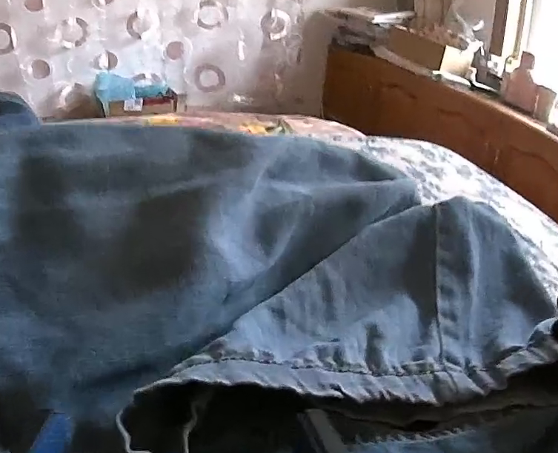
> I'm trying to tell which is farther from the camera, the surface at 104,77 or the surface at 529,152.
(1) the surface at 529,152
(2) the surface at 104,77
(2) the surface at 104,77
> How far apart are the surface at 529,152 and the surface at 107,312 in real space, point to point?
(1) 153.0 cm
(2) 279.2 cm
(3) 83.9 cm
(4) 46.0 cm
(1) 153.0 cm
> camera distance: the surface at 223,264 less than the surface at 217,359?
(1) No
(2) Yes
(1) No
